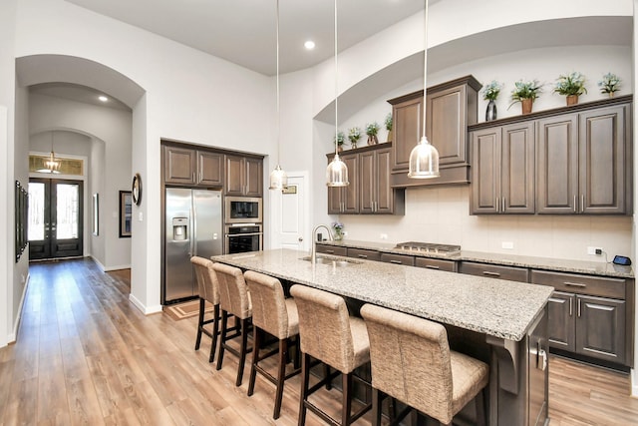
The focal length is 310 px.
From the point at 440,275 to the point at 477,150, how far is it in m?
1.93

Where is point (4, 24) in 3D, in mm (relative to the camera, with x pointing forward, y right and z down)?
(3301, -3339, -2000)

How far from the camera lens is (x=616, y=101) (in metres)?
2.74

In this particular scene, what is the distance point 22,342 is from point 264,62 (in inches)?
193

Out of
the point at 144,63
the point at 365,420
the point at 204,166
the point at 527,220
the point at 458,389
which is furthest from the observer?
the point at 204,166

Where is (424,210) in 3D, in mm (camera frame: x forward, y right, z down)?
(4449, 1505, -43)

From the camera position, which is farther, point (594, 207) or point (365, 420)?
point (594, 207)

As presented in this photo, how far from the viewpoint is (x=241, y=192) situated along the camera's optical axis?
557cm

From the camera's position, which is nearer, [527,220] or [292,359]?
[292,359]

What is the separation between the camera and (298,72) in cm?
554

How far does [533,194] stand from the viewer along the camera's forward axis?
3.21 metres

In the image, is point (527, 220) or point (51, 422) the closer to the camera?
point (51, 422)

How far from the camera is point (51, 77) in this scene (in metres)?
4.12

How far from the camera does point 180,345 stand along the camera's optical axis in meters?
3.29

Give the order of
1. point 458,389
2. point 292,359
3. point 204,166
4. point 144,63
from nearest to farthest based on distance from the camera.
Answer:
1. point 458,389
2. point 292,359
3. point 144,63
4. point 204,166

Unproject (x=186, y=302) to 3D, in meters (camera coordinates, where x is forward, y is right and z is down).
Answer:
(4.78, -2.03, 1.38)

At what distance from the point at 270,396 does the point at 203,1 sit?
14.0 feet

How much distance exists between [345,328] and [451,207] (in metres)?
3.05

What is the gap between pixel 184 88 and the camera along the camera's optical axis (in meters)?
4.70

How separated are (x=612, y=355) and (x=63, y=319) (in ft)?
19.6

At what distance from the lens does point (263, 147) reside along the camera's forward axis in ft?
18.6

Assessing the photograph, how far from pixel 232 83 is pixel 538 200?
15.5 feet

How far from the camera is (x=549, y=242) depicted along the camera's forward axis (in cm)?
338
